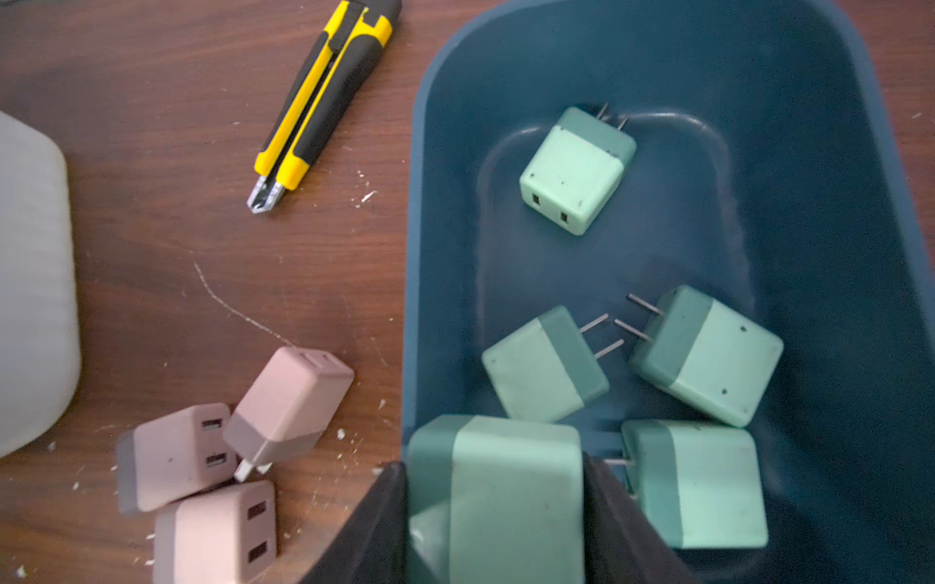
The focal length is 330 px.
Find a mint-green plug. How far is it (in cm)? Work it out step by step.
Pixel: (512, 501)
Edge pixels: (407, 499), (584, 499)
Size in pixels = 584 - 407 = 177 px
Actual size ≈ 4.6 cm
Depth = focal length × actual size / size in pixels = 330 × 4.6 / 177 = 8.6 cm
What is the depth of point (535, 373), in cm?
14.6
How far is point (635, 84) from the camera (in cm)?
16.7
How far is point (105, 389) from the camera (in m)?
0.21
